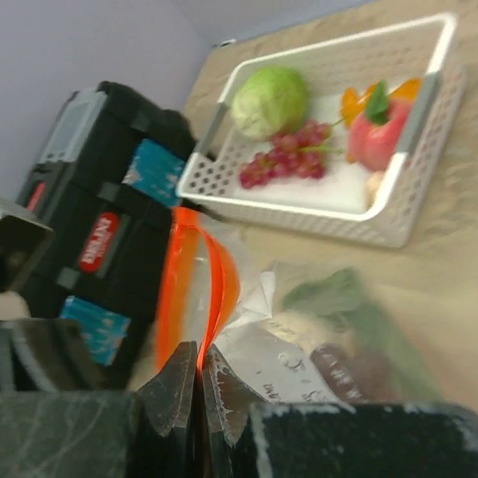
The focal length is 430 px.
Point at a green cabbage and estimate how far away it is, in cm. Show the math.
Pixel: (269, 109)
Edge pixels: (231, 113), (307, 90)
Size in pixels = sqrt((307 - 231)^2 + (113 - 90)^2) = 79 px
True size: about 9.6 cm
Depth = focal length * true size / size in pixels = 430 * 9.6 / 79 = 52.3 cm
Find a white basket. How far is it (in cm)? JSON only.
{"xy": [397, 52], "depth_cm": 43.8}
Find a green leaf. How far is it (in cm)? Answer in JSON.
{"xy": [377, 104], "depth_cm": 40.1}
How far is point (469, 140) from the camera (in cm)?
40.7
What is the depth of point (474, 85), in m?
0.428
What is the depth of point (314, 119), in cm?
55.9
